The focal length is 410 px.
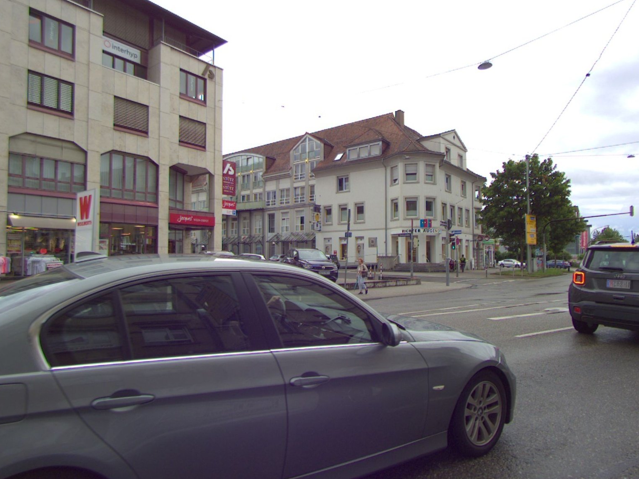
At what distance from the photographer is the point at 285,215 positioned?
5272 cm

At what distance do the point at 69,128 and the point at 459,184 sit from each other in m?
41.2

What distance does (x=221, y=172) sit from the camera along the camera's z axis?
2927 cm

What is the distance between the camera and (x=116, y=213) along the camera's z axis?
74.7 ft

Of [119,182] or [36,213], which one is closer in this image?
[36,213]

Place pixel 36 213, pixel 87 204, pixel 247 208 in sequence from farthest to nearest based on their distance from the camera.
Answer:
pixel 247 208 → pixel 36 213 → pixel 87 204

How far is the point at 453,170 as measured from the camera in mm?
47708

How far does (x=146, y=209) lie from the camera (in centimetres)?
2424

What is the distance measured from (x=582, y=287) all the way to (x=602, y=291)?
1.06ft

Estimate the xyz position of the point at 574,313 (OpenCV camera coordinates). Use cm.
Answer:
(447, 126, 747)

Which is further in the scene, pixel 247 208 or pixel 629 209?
pixel 247 208

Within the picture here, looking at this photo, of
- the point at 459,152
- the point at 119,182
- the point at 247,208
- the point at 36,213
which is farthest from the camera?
the point at 247,208

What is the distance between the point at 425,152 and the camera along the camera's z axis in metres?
40.4

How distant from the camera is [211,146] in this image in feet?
92.7

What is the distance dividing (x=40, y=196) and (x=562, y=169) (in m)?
40.9

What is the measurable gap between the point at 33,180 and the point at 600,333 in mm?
23361

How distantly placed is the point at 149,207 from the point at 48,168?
5.59m

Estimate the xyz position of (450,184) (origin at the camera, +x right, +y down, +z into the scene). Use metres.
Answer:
(14.64, -5.95, 46.89)

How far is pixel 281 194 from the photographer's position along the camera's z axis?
53.2 m

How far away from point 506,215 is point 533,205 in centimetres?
234

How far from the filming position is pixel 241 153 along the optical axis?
57.7m

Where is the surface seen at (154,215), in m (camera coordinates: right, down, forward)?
(-10.11, -1.40, 24.68)

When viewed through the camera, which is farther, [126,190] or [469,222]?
[469,222]
